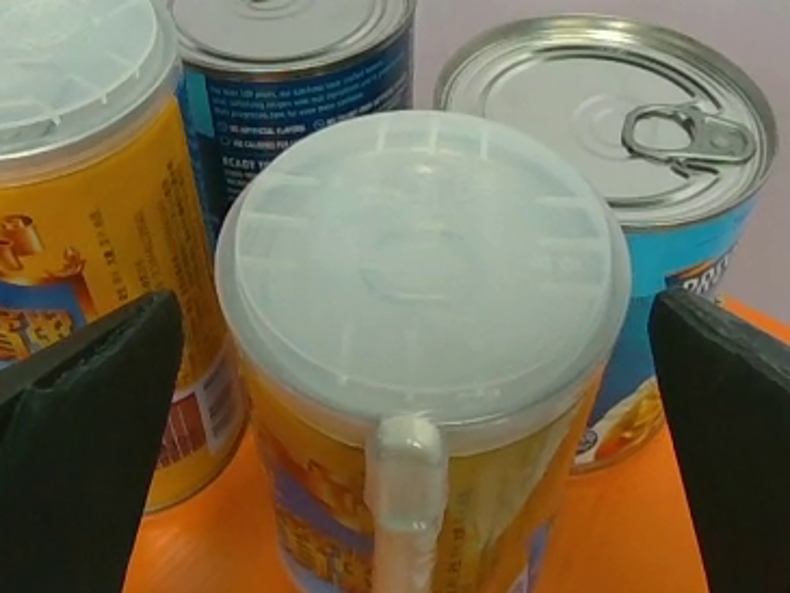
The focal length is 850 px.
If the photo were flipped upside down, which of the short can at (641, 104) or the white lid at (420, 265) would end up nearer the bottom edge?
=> The short can
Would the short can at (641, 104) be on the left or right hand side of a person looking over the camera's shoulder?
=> Right
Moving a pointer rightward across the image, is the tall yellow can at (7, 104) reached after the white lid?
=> No
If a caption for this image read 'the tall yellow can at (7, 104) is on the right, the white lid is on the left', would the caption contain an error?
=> Yes
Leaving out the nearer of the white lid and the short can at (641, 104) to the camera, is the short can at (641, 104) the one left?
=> Yes
